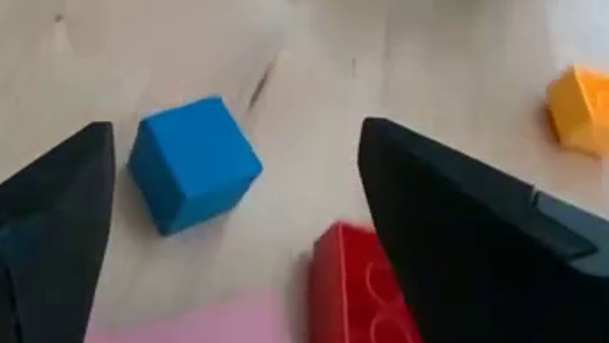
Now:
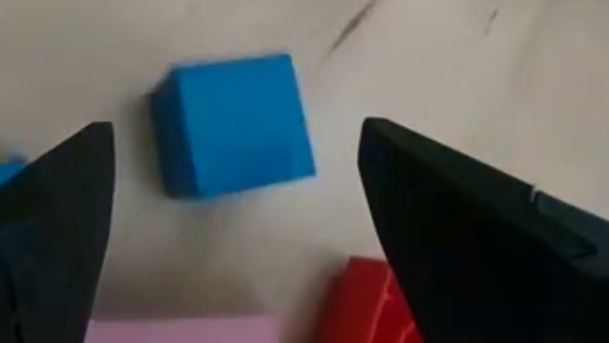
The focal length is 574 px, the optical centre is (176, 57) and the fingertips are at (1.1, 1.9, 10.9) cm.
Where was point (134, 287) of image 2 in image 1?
[142, 315]
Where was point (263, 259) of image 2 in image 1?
[243, 269]
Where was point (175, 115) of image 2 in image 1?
[153, 155]
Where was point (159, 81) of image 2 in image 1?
[134, 141]
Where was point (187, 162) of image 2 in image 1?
[174, 190]
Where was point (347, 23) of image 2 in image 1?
[255, 89]
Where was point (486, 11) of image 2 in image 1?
[348, 63]
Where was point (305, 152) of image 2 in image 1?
[252, 157]
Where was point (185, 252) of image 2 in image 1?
[184, 281]
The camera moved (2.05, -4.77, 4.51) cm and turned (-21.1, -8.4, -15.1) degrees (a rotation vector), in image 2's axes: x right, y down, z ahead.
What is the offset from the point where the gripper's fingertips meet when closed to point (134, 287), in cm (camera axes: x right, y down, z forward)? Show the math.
Match in image 1: (142, 315)
Lens distortion: small
Corrected for the turn = (142, 315) rotated by (21.1, 8.4, 15.1) degrees = (192, 84)
Disparity in y = 84 − 287 = -203 px
Pixels from centre = 84 − 57 = 27 px
Depth = (focal length × move down − pixels from centre × move ahead) / disparity = (574 × (-4.77) − 27 × 4.51) / (-203) = (-2737.98 − 121.77) / (-203) = -2859.75 / (-203) = 14.1 cm
Right of the camera = (x − centre x) × depth / focal length = (134 − 176) × 14.1 / 574 = -1.0 cm
Down from the camera = (y − centre y) × depth / focal length = (287 − 57) × 14.1 / 574 = 5.6 cm
From the fingertips = (right, down, depth) − fingertips = (-1.0, 5.6, 14.1) − (1.1, 1.9, 10.9) = (-2.1, 3.7, 3.2) cm
Between the fingers? no
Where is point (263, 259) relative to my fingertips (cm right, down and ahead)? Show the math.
Match in image 1: (243, 269)
Lens distortion: small
Corrected for the turn = (243, 269) rotated by (21.1, 8.4, 15.1) degrees = (294, 73)
Disparity in y = 73 − 259 = -186 px
Pixels from centre = 73 − 57 = 16 px
Depth = (focal length × move down − pixels from centre × move ahead) / disparity = (574 × (-4.77) − 16 × 4.51) / (-186) = (-2737.98 − 72.16) / (-186) = -2810.14 / (-186) = 15.1 cm
Right of the camera = (x − centre x) × depth / focal length = (263 − 176) × 15.1 / 574 = 2.3 cm
Down from the camera = (y − centre y) × depth / focal length = (259 − 57) × 15.1 / 574 = 5.3 cm
From the fingertips = (right, down, depth) − fingertips = (2.3, 5.3, 15.1) − (1.1, 1.9, 10.9) = (1.2, 3.4, 4.2) cm
Between the fingers? no
